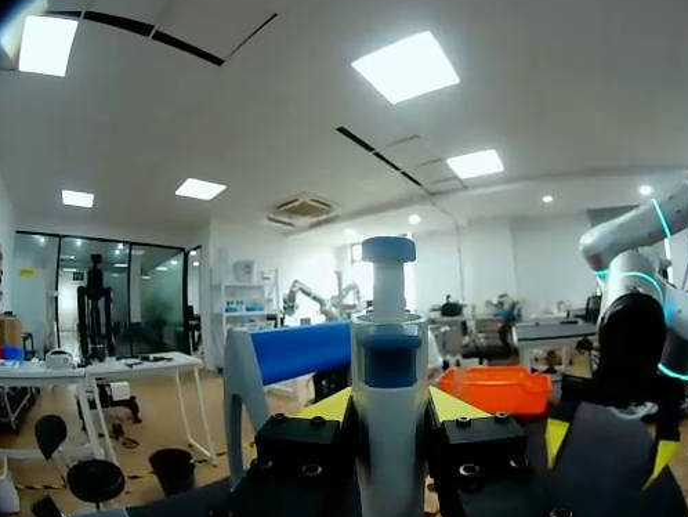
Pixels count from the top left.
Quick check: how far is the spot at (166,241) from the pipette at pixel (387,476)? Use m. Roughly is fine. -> about 6.3 m
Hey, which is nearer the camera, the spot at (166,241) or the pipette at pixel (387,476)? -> the pipette at pixel (387,476)
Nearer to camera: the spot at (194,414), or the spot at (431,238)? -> the spot at (194,414)
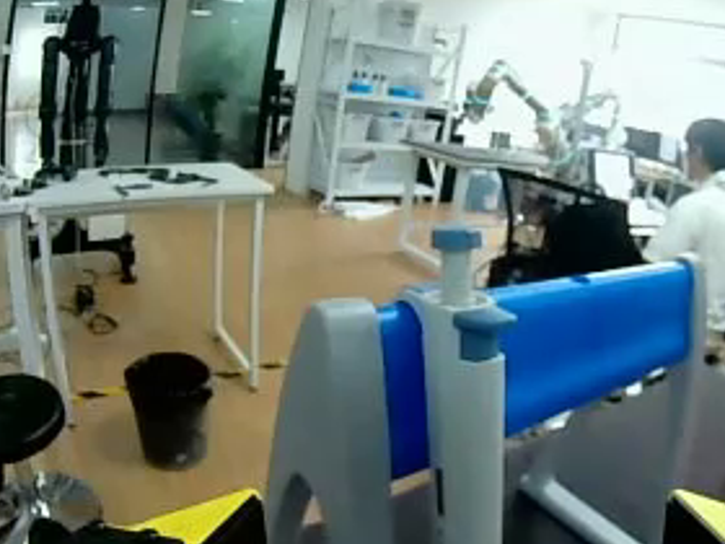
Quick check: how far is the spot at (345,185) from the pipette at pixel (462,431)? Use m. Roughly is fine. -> about 4.6 m
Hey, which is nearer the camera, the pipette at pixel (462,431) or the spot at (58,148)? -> the pipette at pixel (462,431)
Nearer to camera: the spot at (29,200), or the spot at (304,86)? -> the spot at (29,200)
